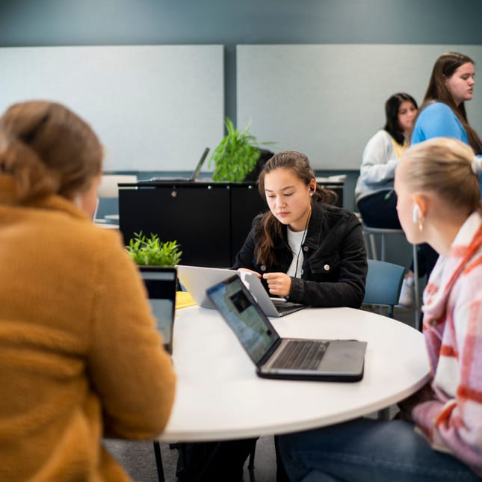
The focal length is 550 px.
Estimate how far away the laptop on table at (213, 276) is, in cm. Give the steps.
Endpoints: (184, 289), (301, 305)
Actual span: about 35.5 cm
Apparent span = sqrt((301 - 184)^2 + (305 - 289)^2) = 118 px
Depth = focal length * actual span / apparent span = 550 * 35.5 / 118 = 165.5 cm
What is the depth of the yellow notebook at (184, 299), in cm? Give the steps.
Endpoints: (175, 303), (196, 304)
Actual span: about 7.2 cm
Apparent span = sqrt((196 - 175)^2 + (304 - 303)^2) = 21 px
Depth = focal length * actual span / apparent span = 550 * 7.2 / 21 = 188.6 cm
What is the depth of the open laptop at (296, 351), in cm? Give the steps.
Endpoints: (206, 292), (363, 375)
Actual span: about 41.4 cm
Apparent span = sqrt((363 - 206)^2 + (375 - 292)^2) = 178 px
Depth = focal length * actual span / apparent span = 550 * 41.4 / 178 = 127.9 cm
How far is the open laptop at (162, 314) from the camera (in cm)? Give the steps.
Endpoints: (144, 266), (171, 354)
Actual span: about 21.3 cm
Apparent span = sqrt((171 - 144)^2 + (354 - 266)^2) = 92 px
Depth = focal length * actual span / apparent span = 550 * 21.3 / 92 = 127.3 cm
